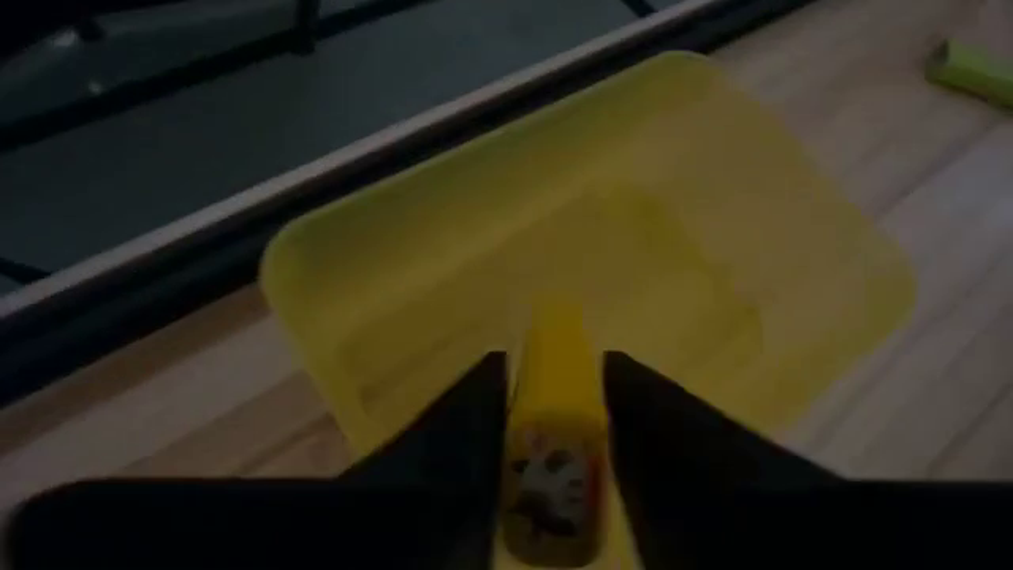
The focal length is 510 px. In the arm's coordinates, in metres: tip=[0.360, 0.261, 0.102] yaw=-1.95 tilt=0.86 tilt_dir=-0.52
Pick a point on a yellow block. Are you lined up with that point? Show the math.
Yellow block: at (553, 415)
Spot straight below the gripper: (557, 378)
Error right in the picture ≈ -0.007 m
Error up in the picture ≈ -0.015 m
Picture right, in the arm's axes = (cos(yaw), sin(yaw)) = (cos(-1.95), sin(-1.95)) = (-0.370, -0.929)
Picture up, in the arm's axes = (-sin(yaw), cos(yaw)) = (0.929, -0.370)
Move = error right · picture right + error up · picture up = -0.007 · (-0.370, -0.929) + (-0.015) · (0.929, -0.370) = (-0.011, 0.012) m
Target = tip + move = (0.360, 0.261) + (-0.011, 0.012) = (0.349, 0.273) m
Length of the move = √((-0.011)² + 0.012²) = 0.016 m
Lined up (within 0.02 m)? 0.016 < 0.02, so yes
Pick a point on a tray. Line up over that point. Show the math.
Tray: at (665, 238)
Spot straight below the gripper: (557, 378)
Error right in the picture ≈ 0.073 m
Error up in the picture ≈ 0.097 m
Picture right, in the arm's axes = (cos(yaw), sin(yaw)) = (cos(-1.95), sin(-1.95)) = (-0.370, -0.929)
Picture up, in the arm's axes = (-sin(yaw), cos(yaw)) = (0.929, -0.370)
Move = error right · picture right + error up · picture up = 0.073 · (-0.370, -0.929) + 0.097 · (0.929, -0.370) = (0.063, -0.104) m
Target = tip + move = (0.360, 0.261) + (0.063, -0.104) = (0.423, 0.157) m
Length of the move = √(0.063² + (-0.104)²) = 0.122 m
Lined up already (within 0.02 m)? 0.122 ≥ 0.02, so no
